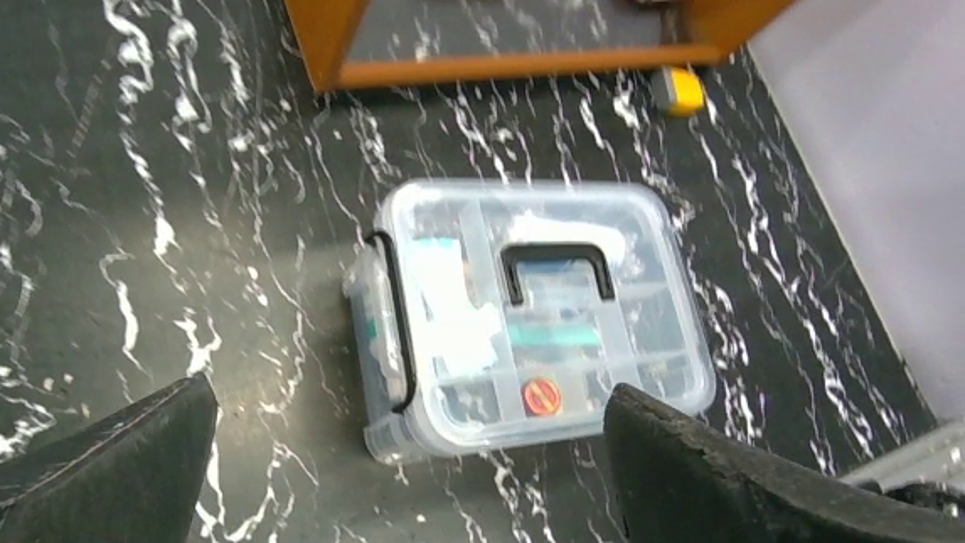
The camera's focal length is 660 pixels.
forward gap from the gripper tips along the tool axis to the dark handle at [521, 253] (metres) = 0.215
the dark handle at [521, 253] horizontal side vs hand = right
